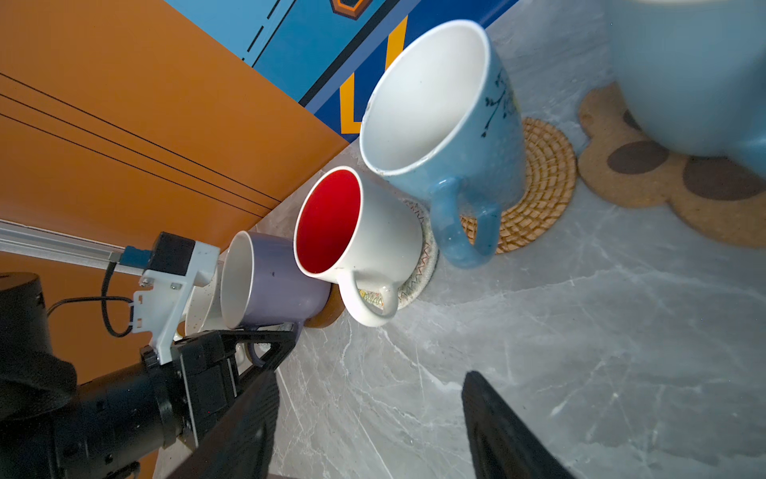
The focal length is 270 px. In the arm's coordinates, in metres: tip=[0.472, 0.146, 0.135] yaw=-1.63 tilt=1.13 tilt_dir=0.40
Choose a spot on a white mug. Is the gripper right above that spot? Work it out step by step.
White mug: at (385, 245)
Going straight down, the gripper lands at: (499, 381)
Error right in the image ≈ -0.043 m
Error up in the image ≈ 0.085 m
Image right, in the arm's axes = (cos(yaw), sin(yaw)) = (cos(-1.63), sin(-1.63)) = (-0.059, -0.998)
Image up, in the arm's axes = (-sin(yaw), cos(yaw)) = (0.998, -0.059)
Move = error right · image right + error up · image up = -0.043 · (-0.059, -0.998) + 0.085 · (0.998, -0.059) = (0.087, 0.038) m
Target = tip + move = (0.472, 0.146) + (0.087, 0.038) = (0.559, 0.184) m
Length of the move = √(0.087² + 0.038²) = 0.095 m
Lined up (within 0.02 m)? 0.095 ≥ 0.02, so no
